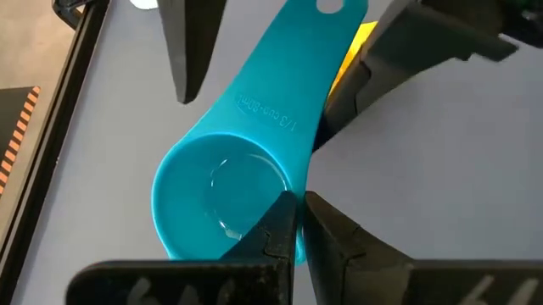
From the camera, how far is point x=275, y=206? [cm]
Answer:
About 9.0 cm.
Estimate how far from the lens point x=25, y=113 is. [cm]
Answer:
About 147.1 cm.
Point x=49, y=120 closer than point x=125, y=205? Answer yes or no.
Answer:
No.
hey which is further back, point x=309, y=192 or point x=60, y=216
Answer:
Point x=60, y=216.
